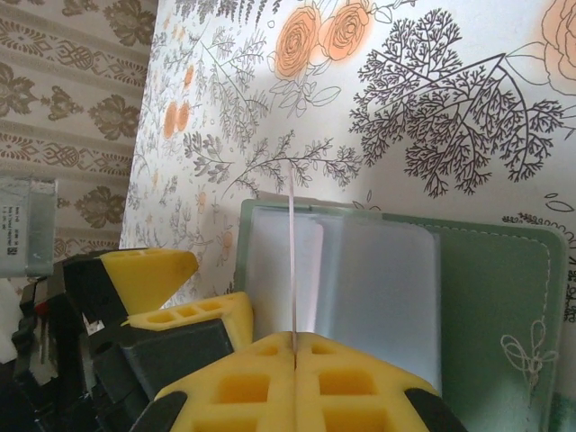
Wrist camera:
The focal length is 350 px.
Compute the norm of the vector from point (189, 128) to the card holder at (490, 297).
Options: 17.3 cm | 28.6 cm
28.6 cm
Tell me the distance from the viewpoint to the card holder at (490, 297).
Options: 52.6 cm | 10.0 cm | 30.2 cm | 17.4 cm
10.0 cm
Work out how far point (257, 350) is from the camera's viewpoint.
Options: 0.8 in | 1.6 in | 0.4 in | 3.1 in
3.1 in
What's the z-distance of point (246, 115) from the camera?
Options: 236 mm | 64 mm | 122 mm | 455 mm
236 mm
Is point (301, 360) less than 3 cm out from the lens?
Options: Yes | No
No
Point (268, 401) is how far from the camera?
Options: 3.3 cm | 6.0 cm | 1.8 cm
6.0 cm
